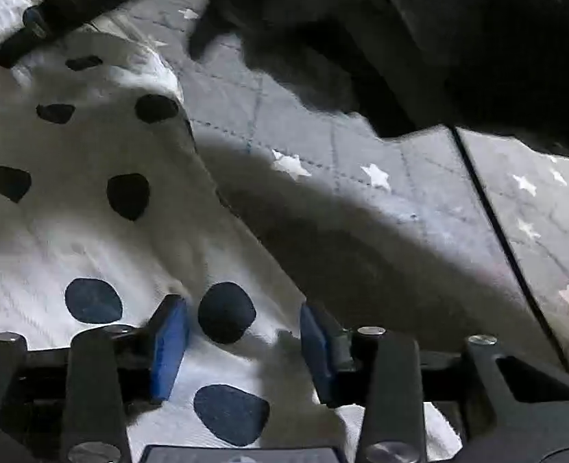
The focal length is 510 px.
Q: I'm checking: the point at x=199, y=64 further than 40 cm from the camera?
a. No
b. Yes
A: a
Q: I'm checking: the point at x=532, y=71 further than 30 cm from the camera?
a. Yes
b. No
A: b
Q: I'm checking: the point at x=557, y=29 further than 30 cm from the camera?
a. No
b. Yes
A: a
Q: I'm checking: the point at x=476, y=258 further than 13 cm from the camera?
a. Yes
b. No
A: a
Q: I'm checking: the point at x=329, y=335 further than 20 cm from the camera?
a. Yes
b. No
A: b
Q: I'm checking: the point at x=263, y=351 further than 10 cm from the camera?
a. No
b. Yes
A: b
